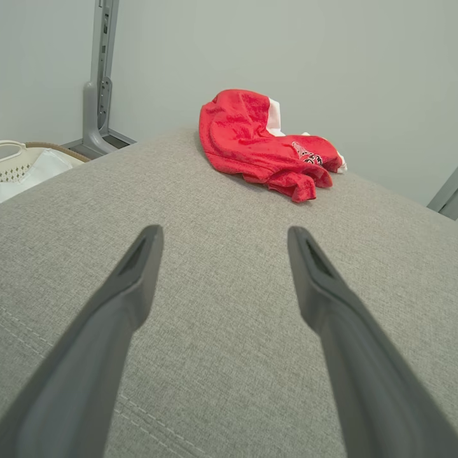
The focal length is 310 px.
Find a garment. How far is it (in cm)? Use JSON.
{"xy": [263, 150], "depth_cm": 36.1}
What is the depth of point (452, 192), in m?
0.721
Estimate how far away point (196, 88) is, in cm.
85.3
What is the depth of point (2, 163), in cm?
67.3
